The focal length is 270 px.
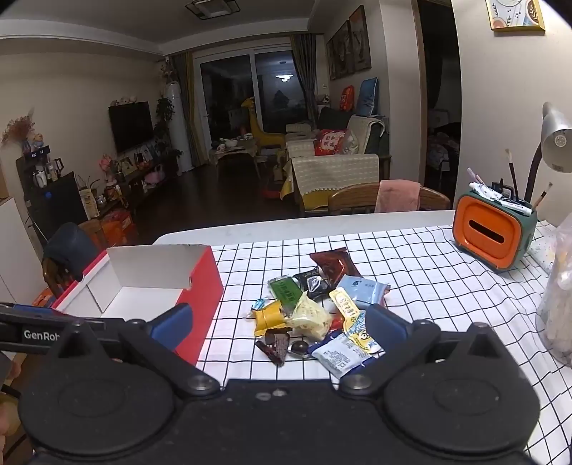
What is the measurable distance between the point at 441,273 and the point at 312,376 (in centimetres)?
34.9

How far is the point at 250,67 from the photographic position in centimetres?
409.1

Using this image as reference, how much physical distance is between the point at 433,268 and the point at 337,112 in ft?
11.126

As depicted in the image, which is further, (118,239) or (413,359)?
(118,239)

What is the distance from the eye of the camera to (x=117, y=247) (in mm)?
511

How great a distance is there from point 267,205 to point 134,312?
7.550 feet

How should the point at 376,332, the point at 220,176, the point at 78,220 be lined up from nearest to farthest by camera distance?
the point at 376,332 → the point at 78,220 → the point at 220,176

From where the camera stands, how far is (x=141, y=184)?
10.419ft

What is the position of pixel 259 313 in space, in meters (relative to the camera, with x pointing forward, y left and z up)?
(0.433, 0.035, -0.117)

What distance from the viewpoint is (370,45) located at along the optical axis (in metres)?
1.848

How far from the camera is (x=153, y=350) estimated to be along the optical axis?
2.65 inches

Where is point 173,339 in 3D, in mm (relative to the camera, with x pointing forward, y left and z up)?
(106, 47, -42)

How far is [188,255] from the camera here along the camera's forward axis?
491mm

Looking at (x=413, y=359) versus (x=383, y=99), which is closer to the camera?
(x=413, y=359)

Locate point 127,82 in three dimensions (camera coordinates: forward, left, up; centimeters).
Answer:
(293.4, 226.1, 239.1)

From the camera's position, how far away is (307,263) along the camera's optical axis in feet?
1.896

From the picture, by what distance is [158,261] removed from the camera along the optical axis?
1.676ft

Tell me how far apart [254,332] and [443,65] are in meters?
4.528

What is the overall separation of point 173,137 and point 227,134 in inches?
39.37

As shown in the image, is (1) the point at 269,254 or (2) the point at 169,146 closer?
(1) the point at 269,254

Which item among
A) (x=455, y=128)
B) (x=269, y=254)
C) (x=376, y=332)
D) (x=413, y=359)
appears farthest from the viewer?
(x=455, y=128)

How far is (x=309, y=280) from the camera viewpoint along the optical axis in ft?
1.590

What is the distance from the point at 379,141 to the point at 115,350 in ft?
7.528
